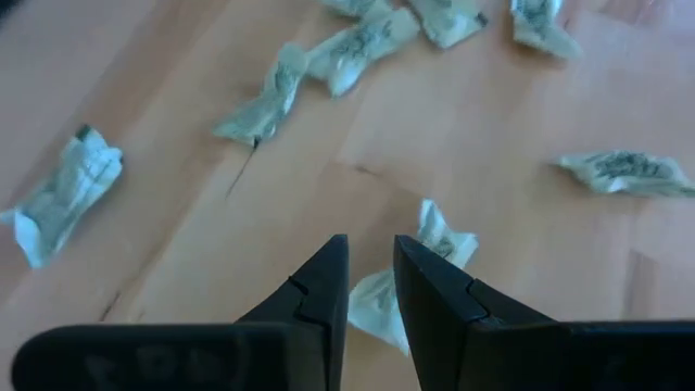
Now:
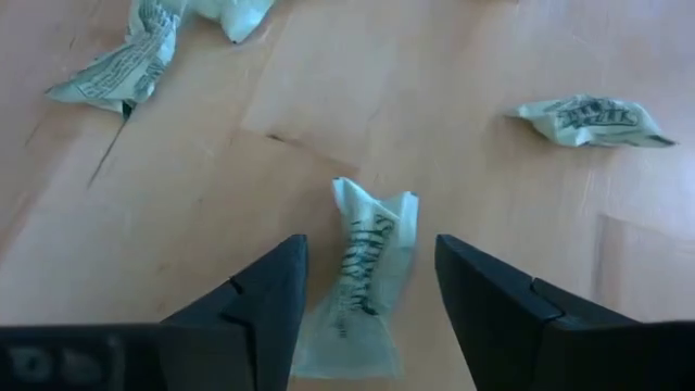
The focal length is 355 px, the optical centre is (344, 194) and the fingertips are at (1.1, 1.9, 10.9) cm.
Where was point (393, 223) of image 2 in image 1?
[453, 249]
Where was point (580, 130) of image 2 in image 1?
[614, 180]
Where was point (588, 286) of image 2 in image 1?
[619, 309]
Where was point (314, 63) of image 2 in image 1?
[393, 114]
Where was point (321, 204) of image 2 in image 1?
[395, 223]
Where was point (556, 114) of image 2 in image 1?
[594, 165]
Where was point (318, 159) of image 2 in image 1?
[394, 188]
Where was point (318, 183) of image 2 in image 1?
[393, 206]
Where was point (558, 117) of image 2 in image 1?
[596, 168]
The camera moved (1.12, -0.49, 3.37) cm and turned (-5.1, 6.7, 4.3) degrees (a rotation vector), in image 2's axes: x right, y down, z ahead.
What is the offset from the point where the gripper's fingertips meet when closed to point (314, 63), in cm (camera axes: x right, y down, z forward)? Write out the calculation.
In image 1: (393, 114)
Lens distortion: small
Without the rotation = (393, 114) rotated by (5.1, -6.7, -4.3) degrees = (344, 79)
Disparity in x = 344 - 314 = 30 px
Pixels from centre = 344 - 344 = 0 px
Depth = (focal length * move right - pixels from centre * move ahead) / disparity = (355 * 1.12 - 0 * 3.37) / 30 = (397.6 - 0) / 30 = 397.6 / 30 = 13.3 cm
Right of the camera = (x - centre x) * depth / focal length = (314 - 344) * 13.3 / 355 = -1.1 cm
Down from the camera = (y - centre y) * depth / focal length = (63 - 194) * 13.3 / 355 = -4.9 cm
From the fingertips = (right, down, depth) - fingertips = (-1.1, -4.9, 13.3) - (1.1, 1.9, 10.9) = (-2.2, -6.8, 2.4) cm
Between the fingers? no
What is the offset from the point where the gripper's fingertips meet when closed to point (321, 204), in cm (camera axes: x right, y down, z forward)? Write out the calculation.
In image 1: (395, 223)
Lens distortion: small
Without the rotation = (395, 223) rotated by (5.1, -6.7, -4.3) degrees = (354, 189)
Disparity in x = 354 - 321 = 33 px
Pixels from centre = 354 - 344 = 10 px
Depth = (focal length * move right - pixels from centre * move ahead) / disparity = (355 * 1.12 - 10 * 3.37) / 33 = (397.6 - 33.7) / 33 = 363.9 / 33 = 11.0 cm
Right of the camera = (x - centre x) * depth / focal length = (321 - 344) * 11.0 / 355 = -0.7 cm
Down from the camera = (y - centre y) * depth / focal length = (204 - 194) * 11.0 / 355 = 0.3 cm
From the fingertips = (right, down, depth) - fingertips = (-0.7, 0.3, 11.0) - (1.1, 1.9, 10.9) = (-1.8, -1.6, 0.1) cm
Between the fingers? maybe
